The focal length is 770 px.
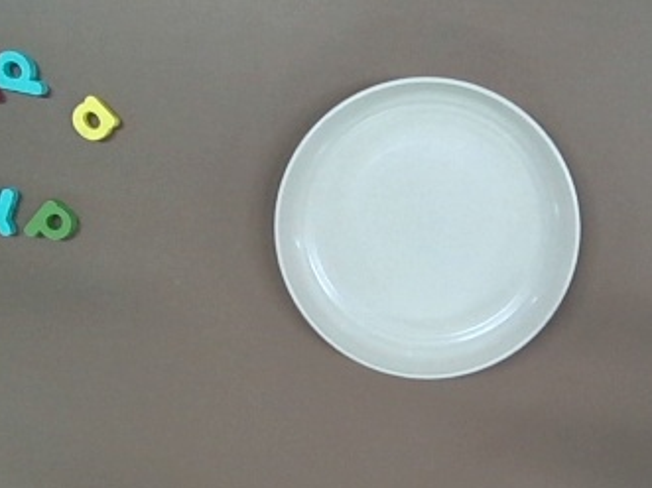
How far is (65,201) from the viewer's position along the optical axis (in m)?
0.554

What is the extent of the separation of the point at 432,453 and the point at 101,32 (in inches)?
14.38

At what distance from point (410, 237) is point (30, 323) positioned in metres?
0.283

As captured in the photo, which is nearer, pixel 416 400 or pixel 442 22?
pixel 442 22

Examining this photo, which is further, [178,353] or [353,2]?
[178,353]

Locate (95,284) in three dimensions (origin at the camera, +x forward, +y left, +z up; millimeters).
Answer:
(563, 161, -30)

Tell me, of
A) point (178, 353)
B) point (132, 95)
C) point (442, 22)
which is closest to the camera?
point (442, 22)

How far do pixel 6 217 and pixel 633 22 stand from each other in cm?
43.6

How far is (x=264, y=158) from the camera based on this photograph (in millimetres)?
525

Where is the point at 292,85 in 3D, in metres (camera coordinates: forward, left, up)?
(0.513, 0.020, 0.102)

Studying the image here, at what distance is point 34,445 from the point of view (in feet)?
1.963

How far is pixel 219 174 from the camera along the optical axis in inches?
20.97

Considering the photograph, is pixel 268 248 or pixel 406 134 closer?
pixel 406 134

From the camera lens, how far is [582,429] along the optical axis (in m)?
0.528

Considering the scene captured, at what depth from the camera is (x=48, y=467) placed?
1.972 feet

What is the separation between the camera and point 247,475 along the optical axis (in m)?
0.577

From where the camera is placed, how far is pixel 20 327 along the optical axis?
579 millimetres

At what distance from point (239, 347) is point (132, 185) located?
0.133 meters

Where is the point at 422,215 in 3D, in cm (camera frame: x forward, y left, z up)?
(51.2, -6.6, 1.9)

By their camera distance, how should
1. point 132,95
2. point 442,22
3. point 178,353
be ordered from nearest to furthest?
point 442,22, point 132,95, point 178,353

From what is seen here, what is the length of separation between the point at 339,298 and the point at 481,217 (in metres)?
0.112

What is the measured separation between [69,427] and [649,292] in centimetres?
43.6

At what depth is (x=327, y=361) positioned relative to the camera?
0.548 metres
